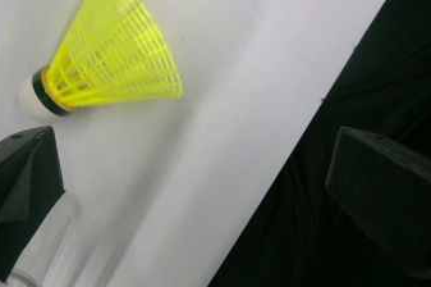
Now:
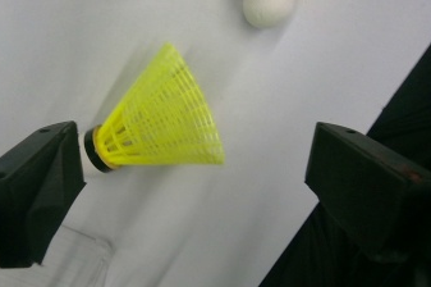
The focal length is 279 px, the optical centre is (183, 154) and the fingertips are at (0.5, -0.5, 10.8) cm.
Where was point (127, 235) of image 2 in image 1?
[93, 189]
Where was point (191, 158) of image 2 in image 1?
[152, 97]
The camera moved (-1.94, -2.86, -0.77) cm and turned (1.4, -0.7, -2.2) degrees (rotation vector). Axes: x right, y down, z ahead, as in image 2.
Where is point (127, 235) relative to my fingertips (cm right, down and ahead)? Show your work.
Same point in image 1: (93, 189)
Lens distortion: small
Corrected for the turn = (93, 189) rotated by (-1.4, 0.7, 2.2) degrees = (95, 192)
Parallax in y = 192 − 235 = -43 px
Pixels from centre = 192 − 154 = 38 px
Depth = (focal length × move down − pixels from centre × move ahead) / parallax = (279 × (-2.86) − 38 × (-0.77)) / (-43) = (-797.94 − (-29.26)) / (-43) = -768.68 / (-43) = 17.9 cm
Right of the camera = (x − centre x) × depth / focal length = (127 − 183) × 17.9 / 279 = -3.6 cm
Down from the camera = (y − centre y) × depth / focal length = (235 − 154) × 17.9 / 279 = 5.2 cm
From the fingertips = (right, down, depth) − fingertips = (-3.6, 5.2, 17.9) − (0.5, -0.5, 10.8) = (-4.1, 5.7, 7.1) cm
Between the fingers? no
